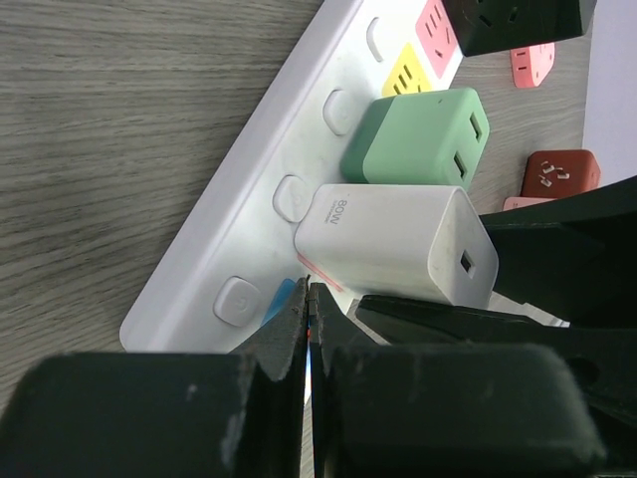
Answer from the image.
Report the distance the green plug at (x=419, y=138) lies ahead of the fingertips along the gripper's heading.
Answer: about 38 mm
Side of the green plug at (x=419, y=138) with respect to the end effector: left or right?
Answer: right
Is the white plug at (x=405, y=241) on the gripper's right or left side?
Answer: right
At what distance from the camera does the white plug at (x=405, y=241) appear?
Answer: about 119 mm
